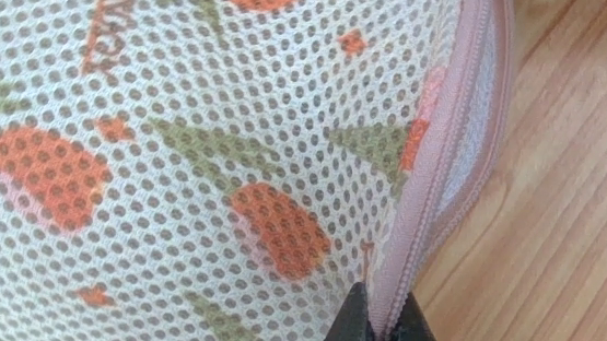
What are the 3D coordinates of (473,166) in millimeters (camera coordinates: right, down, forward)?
(41, -1, 166)

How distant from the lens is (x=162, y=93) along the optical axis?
150mm

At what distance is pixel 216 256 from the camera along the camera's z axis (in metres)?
0.148

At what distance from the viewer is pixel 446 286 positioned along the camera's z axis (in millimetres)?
187

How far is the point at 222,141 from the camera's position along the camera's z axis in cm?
15.0

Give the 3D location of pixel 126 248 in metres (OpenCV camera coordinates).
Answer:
(-0.035, 0.016, 0.148)

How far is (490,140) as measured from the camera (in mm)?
174

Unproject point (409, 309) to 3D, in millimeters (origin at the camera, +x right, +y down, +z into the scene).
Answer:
(19, 25, 126)

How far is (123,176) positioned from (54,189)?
0.045ft

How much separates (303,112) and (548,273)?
0.080m

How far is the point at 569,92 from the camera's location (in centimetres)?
18.3

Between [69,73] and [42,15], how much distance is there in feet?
0.045

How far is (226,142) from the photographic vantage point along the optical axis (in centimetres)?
15.0

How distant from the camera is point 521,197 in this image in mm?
184

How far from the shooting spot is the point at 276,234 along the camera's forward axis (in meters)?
0.150

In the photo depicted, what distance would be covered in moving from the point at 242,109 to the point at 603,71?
0.096 m

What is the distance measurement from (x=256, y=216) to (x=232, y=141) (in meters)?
0.016

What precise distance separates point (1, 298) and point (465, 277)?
0.364 feet
